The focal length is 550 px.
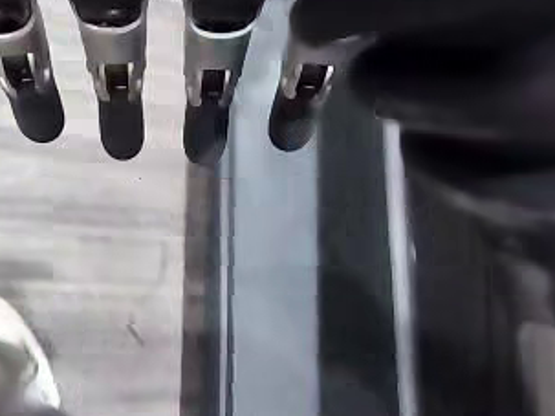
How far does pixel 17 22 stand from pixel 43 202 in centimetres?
52.7

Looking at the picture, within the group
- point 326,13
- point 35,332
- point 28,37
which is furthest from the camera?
point 35,332

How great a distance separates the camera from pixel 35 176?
1.939 ft

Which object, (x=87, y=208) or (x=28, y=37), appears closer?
(x=28, y=37)

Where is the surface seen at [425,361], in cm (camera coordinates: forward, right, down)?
(66.4, 17.0, 18.0)

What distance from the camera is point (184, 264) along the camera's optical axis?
2.150 feet

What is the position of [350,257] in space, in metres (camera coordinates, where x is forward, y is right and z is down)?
(0.639, 0.080, 0.056)

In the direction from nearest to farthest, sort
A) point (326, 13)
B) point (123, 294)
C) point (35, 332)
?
point (326, 13)
point (35, 332)
point (123, 294)

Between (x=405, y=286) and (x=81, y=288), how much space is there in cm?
37.2

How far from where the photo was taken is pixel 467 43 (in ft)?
0.23

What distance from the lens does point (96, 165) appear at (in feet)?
2.06

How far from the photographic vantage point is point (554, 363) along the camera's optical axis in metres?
0.09

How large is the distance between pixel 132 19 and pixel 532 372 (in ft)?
0.34

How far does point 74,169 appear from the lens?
0.61m

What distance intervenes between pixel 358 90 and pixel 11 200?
22.37 inches

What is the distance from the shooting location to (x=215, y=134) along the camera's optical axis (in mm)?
162

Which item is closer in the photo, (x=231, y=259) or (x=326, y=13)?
(x=326, y=13)

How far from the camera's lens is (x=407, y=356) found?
2.149 ft

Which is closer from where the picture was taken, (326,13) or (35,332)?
(326,13)

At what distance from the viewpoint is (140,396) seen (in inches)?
23.44

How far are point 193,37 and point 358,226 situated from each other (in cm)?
53.0

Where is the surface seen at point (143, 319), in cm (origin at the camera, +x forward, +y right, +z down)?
(61.6, -15.3, 12.8)

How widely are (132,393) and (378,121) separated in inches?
16.49
